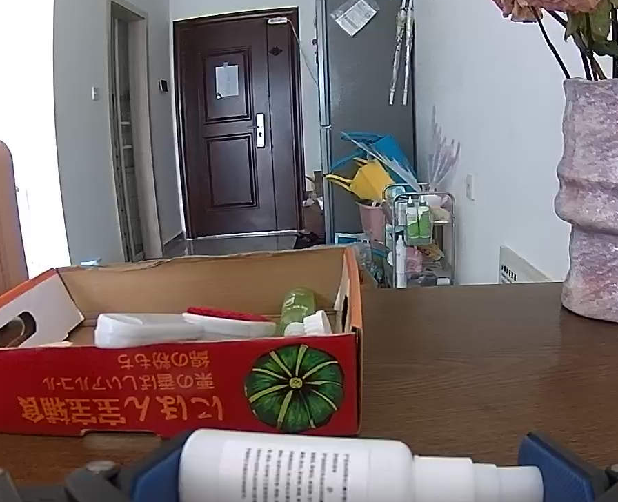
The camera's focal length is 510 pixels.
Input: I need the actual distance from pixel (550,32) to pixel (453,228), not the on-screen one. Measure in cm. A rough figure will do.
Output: They're about 113 cm apart.
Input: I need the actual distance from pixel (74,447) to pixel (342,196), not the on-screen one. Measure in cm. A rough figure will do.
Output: They're about 278 cm apart.
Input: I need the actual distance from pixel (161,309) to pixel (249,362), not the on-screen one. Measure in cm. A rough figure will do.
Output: They're about 27 cm apart.
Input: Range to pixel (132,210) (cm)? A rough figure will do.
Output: 387 cm or so.
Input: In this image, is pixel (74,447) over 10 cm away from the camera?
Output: Yep.
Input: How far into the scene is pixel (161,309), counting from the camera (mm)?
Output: Roughly 526 mm from the viewpoint.
